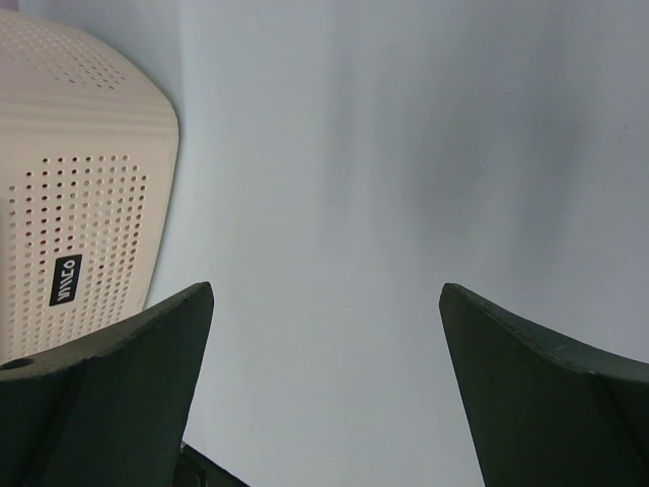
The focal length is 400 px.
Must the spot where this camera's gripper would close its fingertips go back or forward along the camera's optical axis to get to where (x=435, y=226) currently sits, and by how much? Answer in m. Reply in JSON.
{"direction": "forward", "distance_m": 0.101}

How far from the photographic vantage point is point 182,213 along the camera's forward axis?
0.408 meters

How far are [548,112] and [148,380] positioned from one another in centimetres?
21.8

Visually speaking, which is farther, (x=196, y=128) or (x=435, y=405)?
(x=196, y=128)

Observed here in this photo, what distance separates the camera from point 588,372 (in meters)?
0.067

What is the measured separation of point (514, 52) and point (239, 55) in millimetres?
213

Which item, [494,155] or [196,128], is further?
[196,128]

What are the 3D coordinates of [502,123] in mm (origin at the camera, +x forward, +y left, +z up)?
(218, -99, 66)

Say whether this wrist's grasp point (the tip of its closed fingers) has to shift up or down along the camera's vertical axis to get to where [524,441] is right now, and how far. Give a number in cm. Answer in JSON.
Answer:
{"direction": "down", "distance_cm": 2.8}

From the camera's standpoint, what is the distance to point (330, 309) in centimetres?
31.5

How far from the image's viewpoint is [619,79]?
0.609ft

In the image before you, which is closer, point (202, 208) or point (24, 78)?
point (24, 78)

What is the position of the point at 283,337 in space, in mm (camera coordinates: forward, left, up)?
(352, 36, -84)

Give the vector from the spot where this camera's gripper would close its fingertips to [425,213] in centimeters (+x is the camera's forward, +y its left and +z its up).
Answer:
(10.4, -6.6, 3.5)

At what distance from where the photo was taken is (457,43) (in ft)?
0.738

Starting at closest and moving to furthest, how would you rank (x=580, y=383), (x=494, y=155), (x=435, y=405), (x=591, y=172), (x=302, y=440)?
(x=580, y=383) → (x=591, y=172) → (x=494, y=155) → (x=435, y=405) → (x=302, y=440)

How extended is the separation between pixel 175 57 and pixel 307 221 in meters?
0.211

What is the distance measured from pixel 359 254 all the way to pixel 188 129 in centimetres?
21.4

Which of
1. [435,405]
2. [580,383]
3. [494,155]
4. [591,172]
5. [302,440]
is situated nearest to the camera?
[580,383]

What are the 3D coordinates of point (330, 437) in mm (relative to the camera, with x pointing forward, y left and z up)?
(341, -5, -169)

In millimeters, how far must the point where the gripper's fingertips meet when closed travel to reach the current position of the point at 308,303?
181

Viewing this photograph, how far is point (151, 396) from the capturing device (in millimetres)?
101

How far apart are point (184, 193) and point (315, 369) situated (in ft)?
0.708

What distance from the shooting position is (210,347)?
1.381ft

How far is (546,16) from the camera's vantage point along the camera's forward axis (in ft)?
0.652

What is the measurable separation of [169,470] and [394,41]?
249 mm

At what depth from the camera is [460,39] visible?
224 mm
